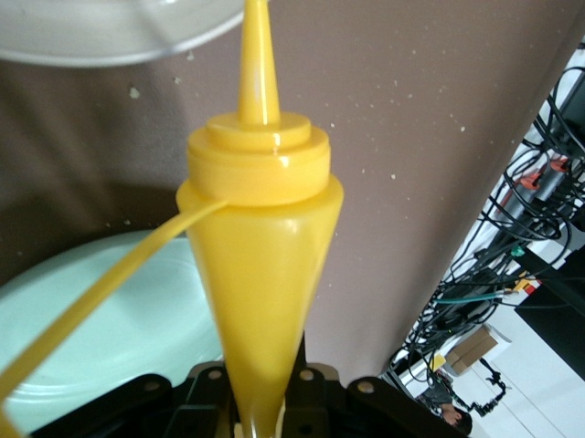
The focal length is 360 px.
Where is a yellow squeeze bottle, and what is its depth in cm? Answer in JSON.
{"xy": [259, 159], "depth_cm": 8.4}
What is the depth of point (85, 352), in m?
0.250
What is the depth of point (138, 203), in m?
0.196
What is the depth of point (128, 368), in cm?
28.9
